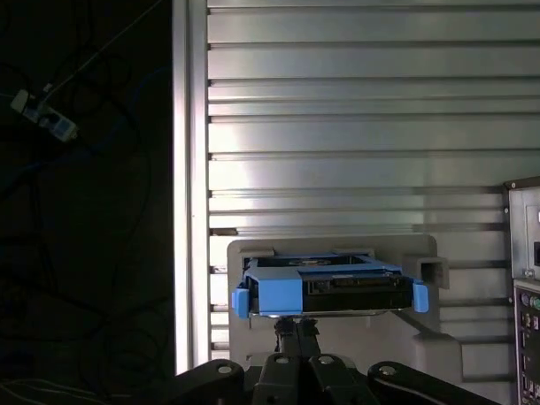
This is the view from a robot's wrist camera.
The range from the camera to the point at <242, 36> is 375 millimeters.
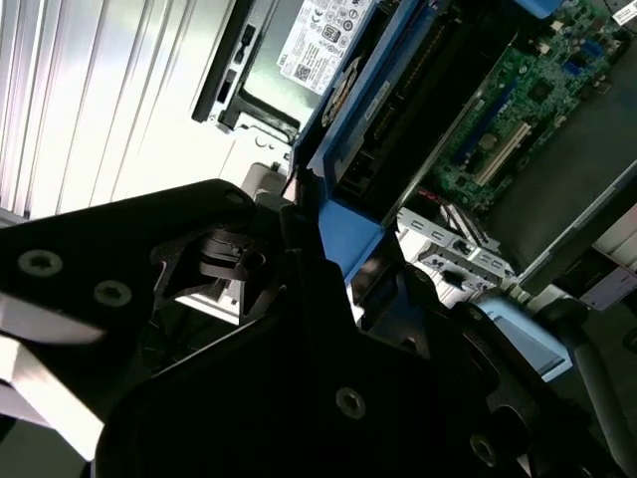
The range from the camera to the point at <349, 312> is 86 millimeters.
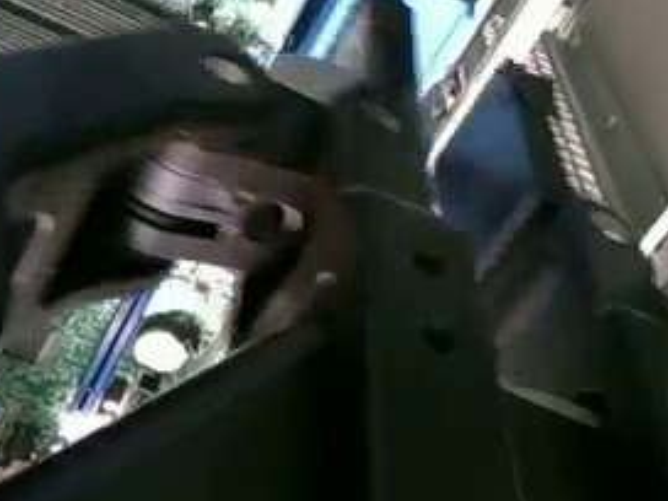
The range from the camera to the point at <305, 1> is 177 millimeters.
